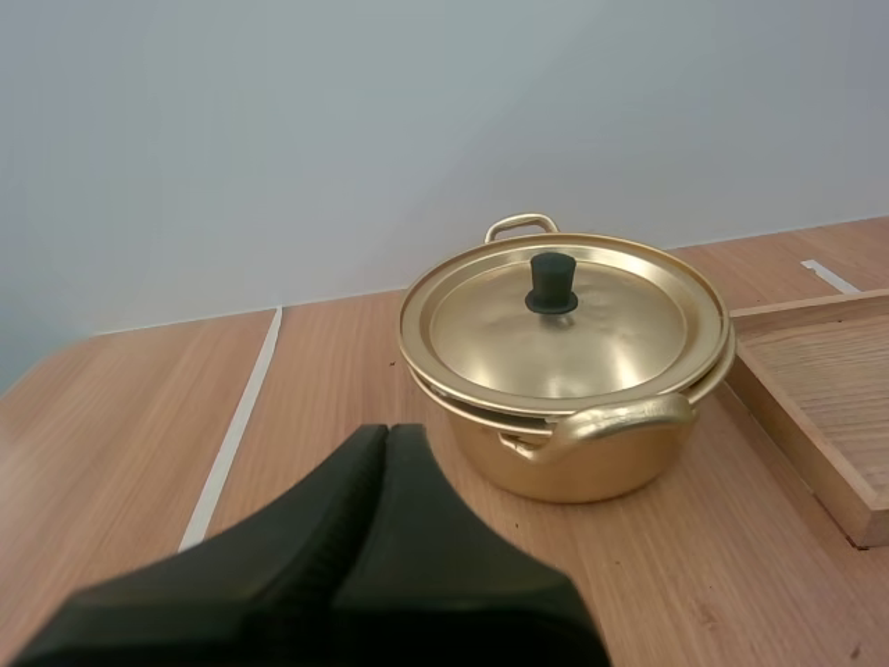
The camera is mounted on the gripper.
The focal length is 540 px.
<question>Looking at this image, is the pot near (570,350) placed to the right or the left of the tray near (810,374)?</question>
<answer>left</answer>
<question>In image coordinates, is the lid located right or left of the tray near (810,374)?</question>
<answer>left</answer>
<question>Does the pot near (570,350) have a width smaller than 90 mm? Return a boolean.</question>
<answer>false</answer>
